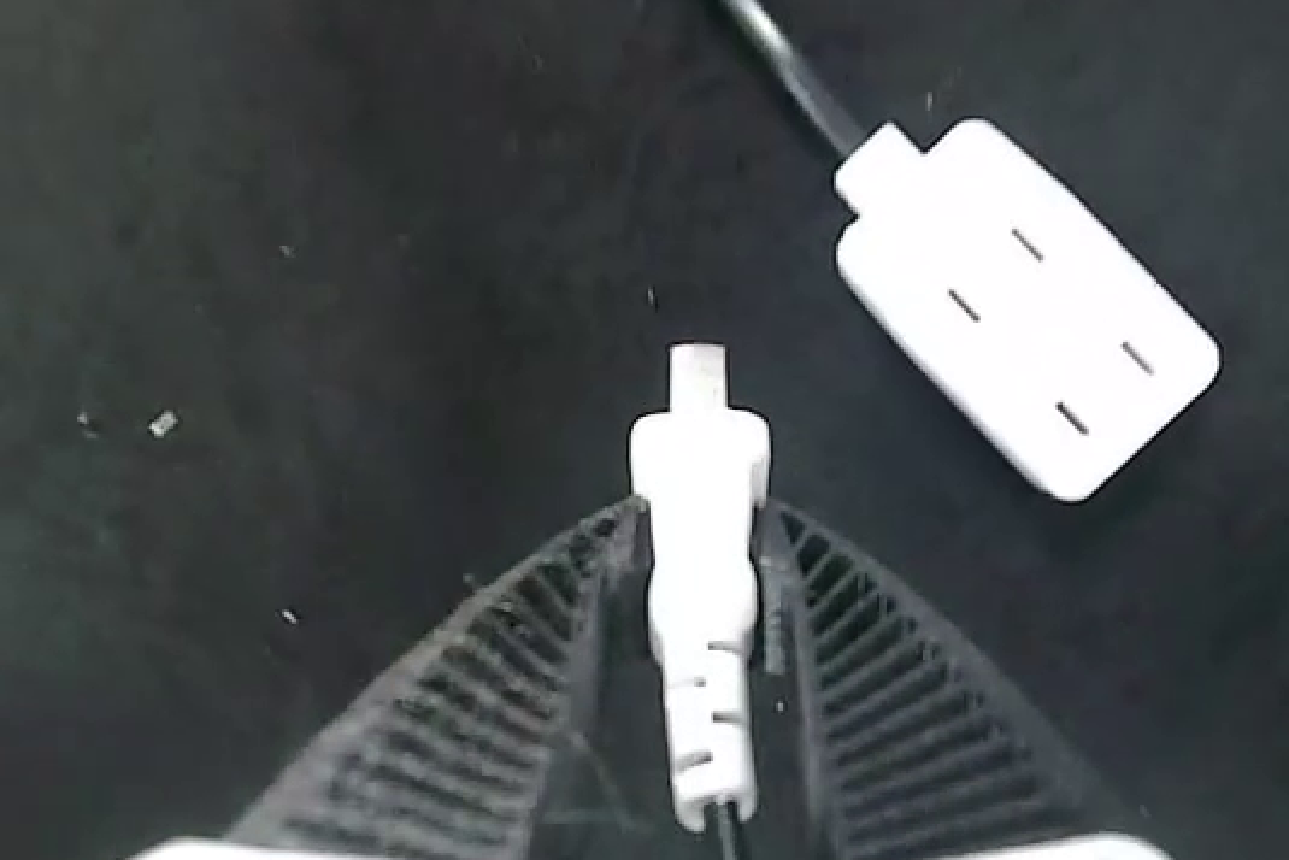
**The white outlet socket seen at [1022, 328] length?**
Somewhere around 55 mm.

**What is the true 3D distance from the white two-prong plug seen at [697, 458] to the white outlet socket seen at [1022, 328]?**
Close to 48 mm.

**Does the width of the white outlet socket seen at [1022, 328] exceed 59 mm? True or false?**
false

